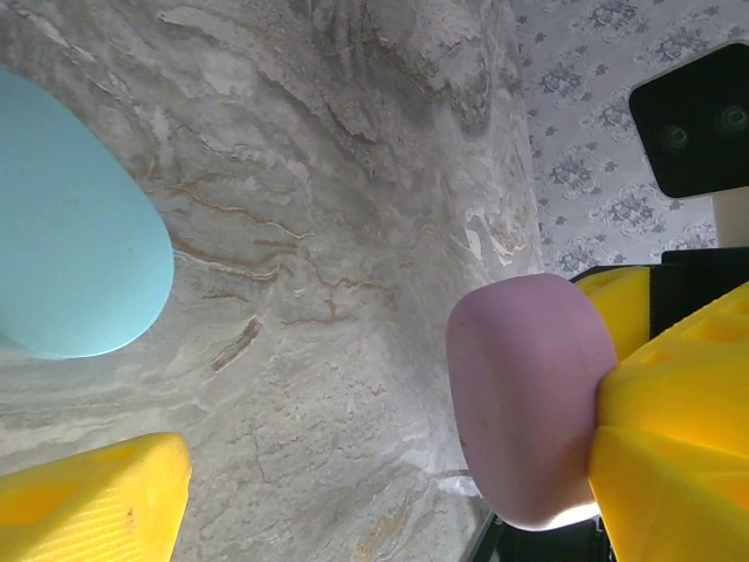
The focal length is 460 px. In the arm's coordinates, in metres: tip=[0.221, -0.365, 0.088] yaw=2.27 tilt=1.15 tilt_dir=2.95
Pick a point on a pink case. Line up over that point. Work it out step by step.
Pink case: pixel (533, 398)
Spot straight below the gripper: (165, 427)
Error right in the image ≈ 0.012 m
Error up in the image ≈ 0.012 m
Image right, in the arm's axes = (cos(yaw), sin(yaw)) = (cos(2.27), sin(2.27)) = (-0.644, 0.765)
Image up, in the arm's axes = (-sin(yaw), cos(yaw)) = (-0.765, -0.644)
Move = error right × image right + error up × image up = 0.012 × (-0.644, 0.765) + 0.012 × (-0.765, -0.644) = (-0.017, 0.001) m
New position = tip + move = (0.221, -0.365) + (-0.017, 0.001) = (0.204, -0.364) m
Distance to move = √((-0.017)² + 0.001²) = 0.017 m
Lined up already (within 0.02 m)? 0.017 < 0.02, so yes
